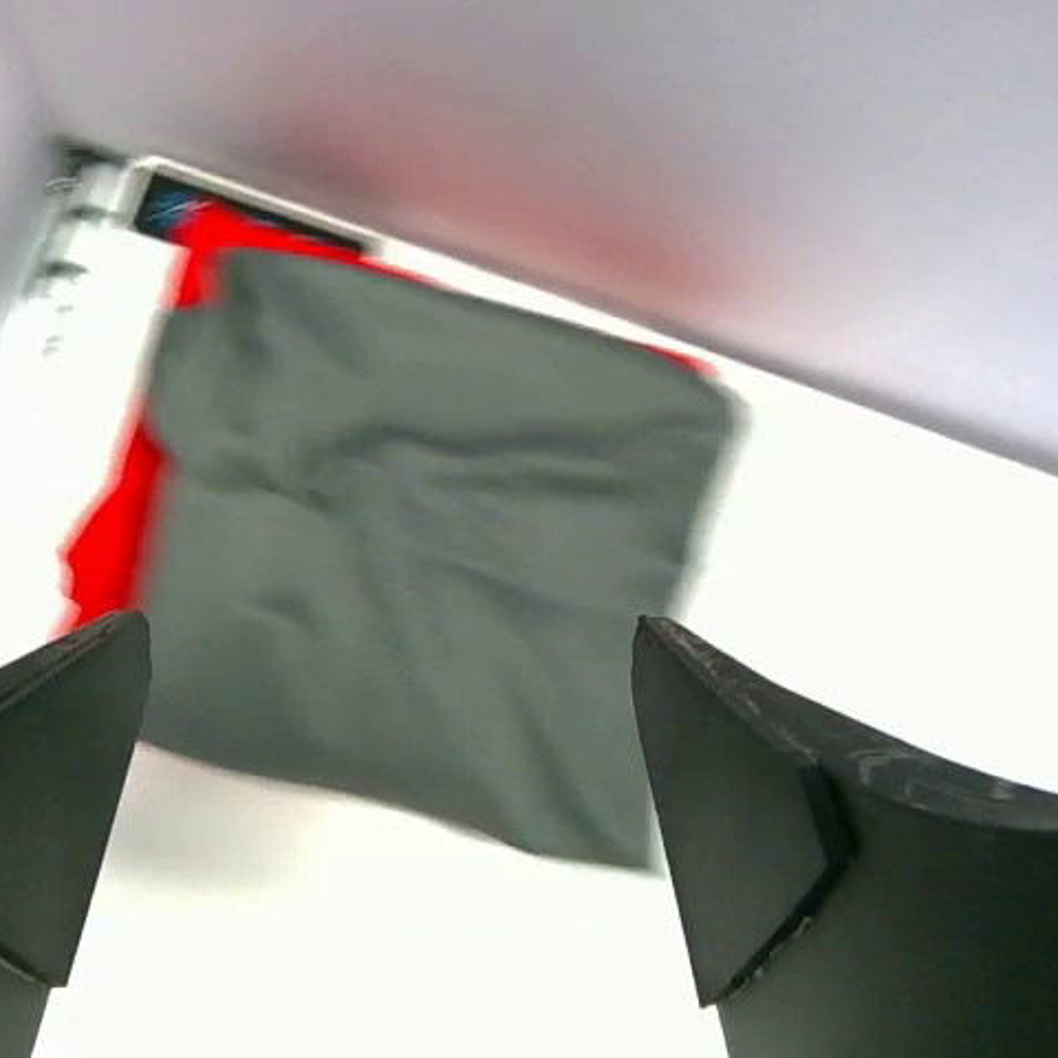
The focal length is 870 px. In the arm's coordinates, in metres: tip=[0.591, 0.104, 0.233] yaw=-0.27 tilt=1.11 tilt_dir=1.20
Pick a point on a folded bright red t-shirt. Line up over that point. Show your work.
Folded bright red t-shirt: pixel (115, 541)
Going straight down, the gripper lands at: (314, 683)
Error right in the image ≈ -0.073 m
Error up in the image ≈ 0.050 m
Image right, in the arm's axes = (cos(yaw), sin(yaw)) = (cos(-0.27), sin(-0.27)) = (0.964, -0.267)
Image up, in the arm's axes = (-sin(yaw), cos(yaw)) = (0.267, 0.964)
Move = error right × image right + error up × image up = -0.073 × (0.964, -0.267) + 0.050 × (0.267, 0.964) = (-0.057, 0.068) m
New position = tip + move = (0.591, 0.104) + (-0.057, 0.068) = (0.534, 0.172) m
Length of the move = √((-0.057)² + 0.068²) = 0.089 m
Lined up before the move (within 0.02 m)? 0.089 ≥ 0.02, so no
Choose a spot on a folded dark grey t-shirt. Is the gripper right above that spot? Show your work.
Folded dark grey t-shirt: pixel (424, 541)
Going straight down, the gripper lands at: (314, 683)
Error right in the image ≈ 0.040 m
Error up in the image ≈ 0.055 m
Image right, in the arm's axes = (cos(yaw), sin(yaw)) = (cos(-0.27), sin(-0.27)) = (0.964, -0.267)
Image up, in the arm's axes = (-sin(yaw), cos(yaw)) = (0.267, 0.964)
Move = error right × image right + error up × image up = 0.040 × (0.964, -0.267) + 0.055 × (0.267, 0.964) = (0.053, 0.042) m
New position = tip + move = (0.591, 0.104) + (0.053, 0.042) = (0.644, 0.146) m
Length of the move = √(0.053² + 0.042²) = 0.068 m
Lined up (within 0.02 m)? 0.068 ≥ 0.02, so no
